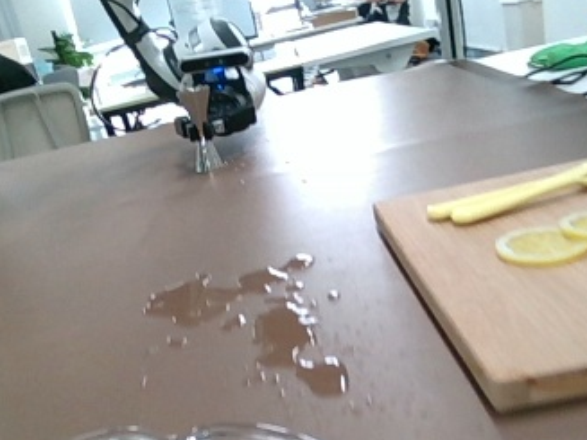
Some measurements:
From the lens, the surface at x=381, y=322 is about 44.0 centimetres away.
The z-distance from the camera to the surface at x=13, y=286 is 67.7 centimetres.
The distance from the camera to the surface at x=183, y=96 is 102.7 centimetres.
